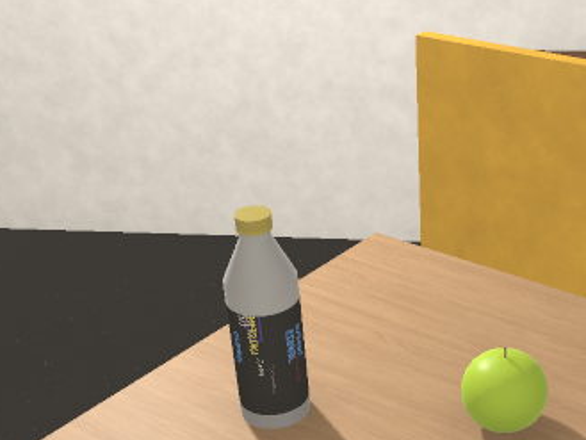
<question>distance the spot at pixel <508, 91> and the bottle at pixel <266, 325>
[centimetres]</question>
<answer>around 46 cm</answer>
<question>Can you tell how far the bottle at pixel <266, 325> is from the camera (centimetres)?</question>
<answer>around 84 cm</answer>
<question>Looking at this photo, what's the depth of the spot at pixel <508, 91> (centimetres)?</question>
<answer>around 114 cm</answer>
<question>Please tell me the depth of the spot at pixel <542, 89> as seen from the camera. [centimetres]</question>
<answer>around 111 cm</answer>
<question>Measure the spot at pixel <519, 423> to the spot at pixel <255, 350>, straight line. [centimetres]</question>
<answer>around 23 cm</answer>
